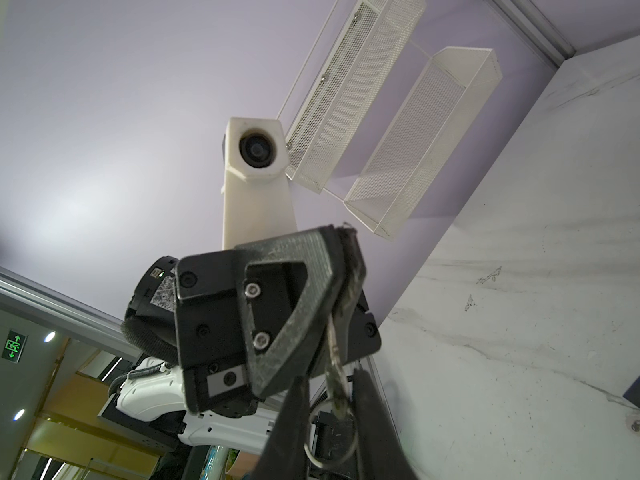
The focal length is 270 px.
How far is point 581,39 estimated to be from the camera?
0.49 meters

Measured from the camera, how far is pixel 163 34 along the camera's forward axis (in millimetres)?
502

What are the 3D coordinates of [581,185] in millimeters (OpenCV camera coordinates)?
(374, -73, 369)

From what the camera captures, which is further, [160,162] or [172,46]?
[160,162]

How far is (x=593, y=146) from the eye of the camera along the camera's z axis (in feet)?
1.25

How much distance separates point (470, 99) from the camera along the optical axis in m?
0.42

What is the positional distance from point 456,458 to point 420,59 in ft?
2.09

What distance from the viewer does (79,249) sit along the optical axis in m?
0.62

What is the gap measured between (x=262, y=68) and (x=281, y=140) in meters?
0.45

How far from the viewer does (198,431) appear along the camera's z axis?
1.303 feet

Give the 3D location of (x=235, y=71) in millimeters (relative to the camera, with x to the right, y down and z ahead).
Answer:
(-164, -309, 524)

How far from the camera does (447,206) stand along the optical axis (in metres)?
0.63

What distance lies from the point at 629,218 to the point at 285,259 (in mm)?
429

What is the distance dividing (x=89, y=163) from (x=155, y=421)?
19.28 inches

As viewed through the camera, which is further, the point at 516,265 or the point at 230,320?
the point at 516,265

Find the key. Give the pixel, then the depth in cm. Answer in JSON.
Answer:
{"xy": [336, 375], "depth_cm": 8.8}

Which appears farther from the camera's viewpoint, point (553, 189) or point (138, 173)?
point (138, 173)

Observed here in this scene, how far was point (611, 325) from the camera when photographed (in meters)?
0.28
